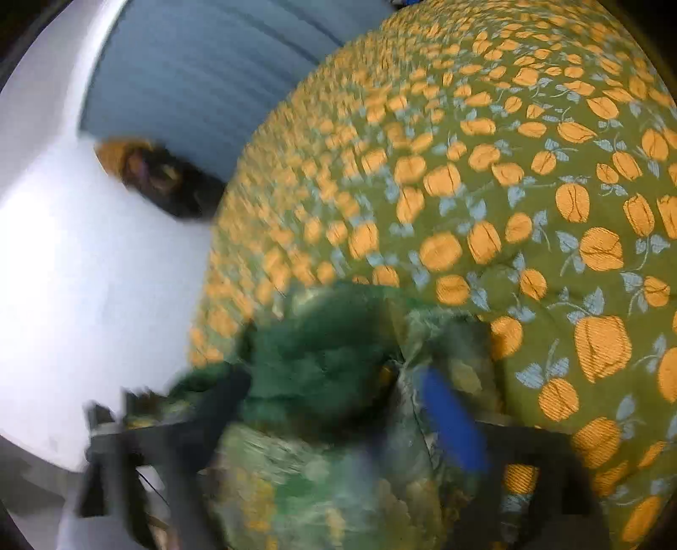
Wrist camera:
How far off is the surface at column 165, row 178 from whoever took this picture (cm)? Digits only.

167.6

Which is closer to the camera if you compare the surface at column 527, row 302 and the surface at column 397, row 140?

surface at column 527, row 302

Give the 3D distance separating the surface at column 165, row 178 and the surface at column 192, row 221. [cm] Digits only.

59.8

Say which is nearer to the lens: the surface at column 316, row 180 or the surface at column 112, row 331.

surface at column 316, row 180

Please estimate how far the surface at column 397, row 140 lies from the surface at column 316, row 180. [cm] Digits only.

18.5

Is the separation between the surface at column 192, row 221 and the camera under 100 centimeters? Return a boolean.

False

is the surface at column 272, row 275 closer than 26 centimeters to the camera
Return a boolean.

False

